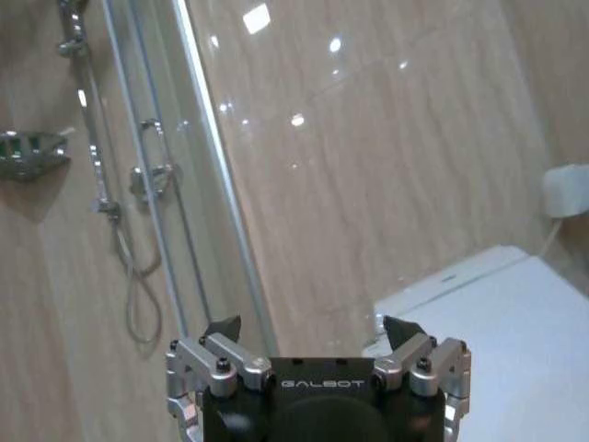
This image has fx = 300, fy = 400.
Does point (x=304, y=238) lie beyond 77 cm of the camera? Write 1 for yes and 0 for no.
1
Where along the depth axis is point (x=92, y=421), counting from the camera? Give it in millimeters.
1160 mm
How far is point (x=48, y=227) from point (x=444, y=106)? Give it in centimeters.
159.9 cm
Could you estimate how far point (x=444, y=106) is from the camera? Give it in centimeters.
103.2 cm
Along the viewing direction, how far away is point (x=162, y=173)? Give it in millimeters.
760 mm
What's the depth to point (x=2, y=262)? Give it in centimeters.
108.8 cm
